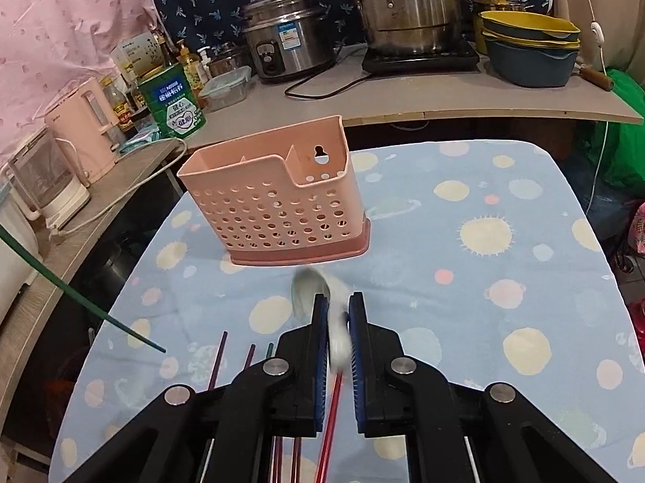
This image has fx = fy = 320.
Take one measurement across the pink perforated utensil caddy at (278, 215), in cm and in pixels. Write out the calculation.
Real span ≈ 16.1 cm
Opposite edges: (258, 133), (291, 265)
Apparent span = √((291 - 258)² + (265 - 133)²) = 136 px
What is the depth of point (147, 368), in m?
0.31
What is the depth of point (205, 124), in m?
0.77
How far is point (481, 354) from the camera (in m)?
0.24
